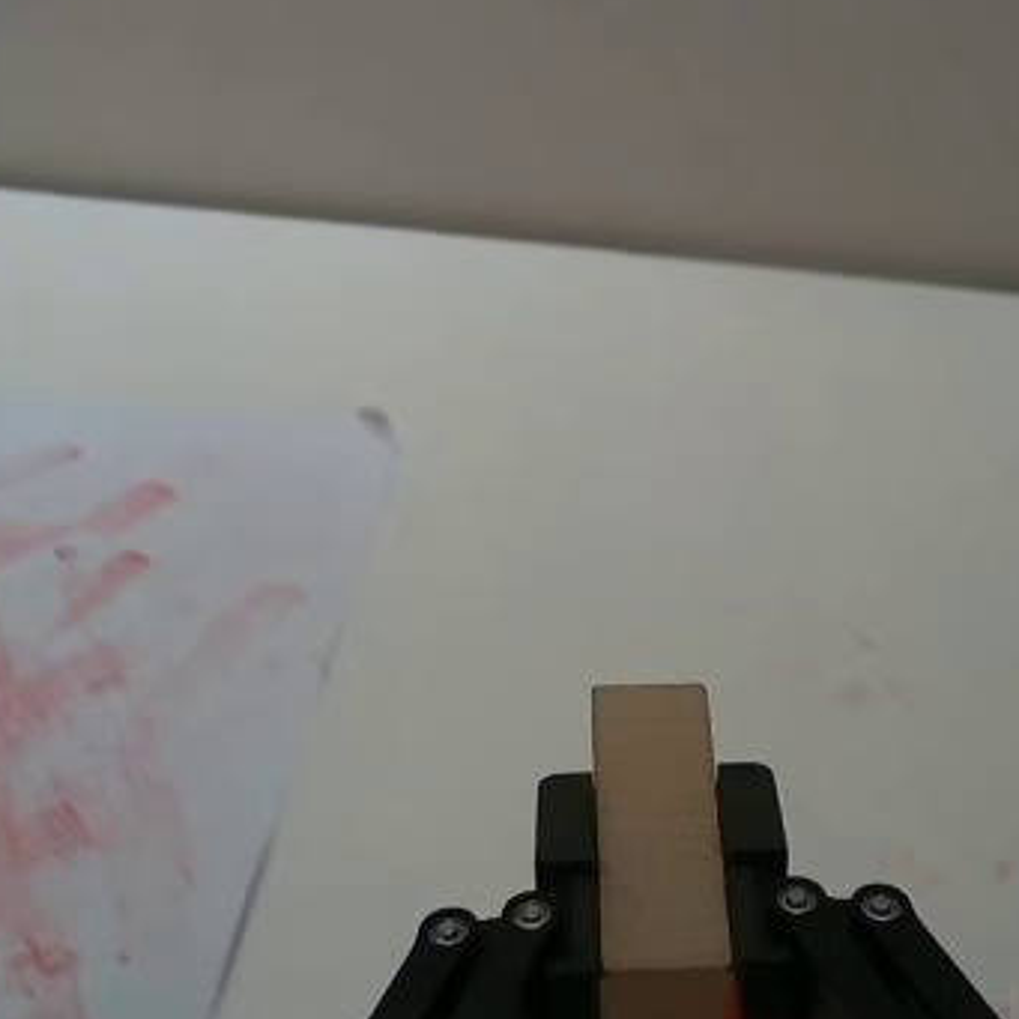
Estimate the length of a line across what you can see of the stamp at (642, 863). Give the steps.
True size ≈ 1.7 cm
Endpoints: (597, 865), (726, 862)
Size in the image = √((726 − 597)² + (865 − 862)²) = 129 px
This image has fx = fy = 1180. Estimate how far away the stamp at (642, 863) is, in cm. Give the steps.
Depth = focal length × true size / size in the image = 1180 × 1.7 / 129 = 15.6 cm
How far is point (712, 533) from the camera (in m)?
0.33
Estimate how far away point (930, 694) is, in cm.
29.1
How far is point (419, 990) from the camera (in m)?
0.13
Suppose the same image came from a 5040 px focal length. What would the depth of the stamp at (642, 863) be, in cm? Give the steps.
Depth = focal length × true size / size in the image = 5040 × 1.7 / 129 = 66.4 cm
